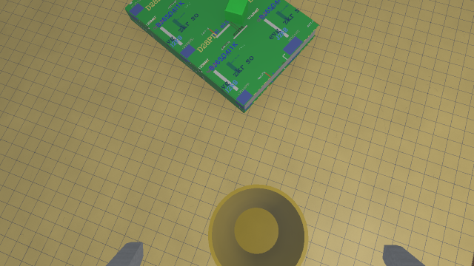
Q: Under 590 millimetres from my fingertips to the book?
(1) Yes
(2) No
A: (1) Yes
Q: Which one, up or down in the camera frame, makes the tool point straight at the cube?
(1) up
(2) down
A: (1) up
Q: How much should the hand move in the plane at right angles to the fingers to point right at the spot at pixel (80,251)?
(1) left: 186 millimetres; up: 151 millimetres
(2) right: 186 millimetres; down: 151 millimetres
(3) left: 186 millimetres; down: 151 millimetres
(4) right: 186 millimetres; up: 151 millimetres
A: (3) left: 186 millimetres; down: 151 millimetres
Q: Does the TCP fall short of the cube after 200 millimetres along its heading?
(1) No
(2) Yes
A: (2) Yes
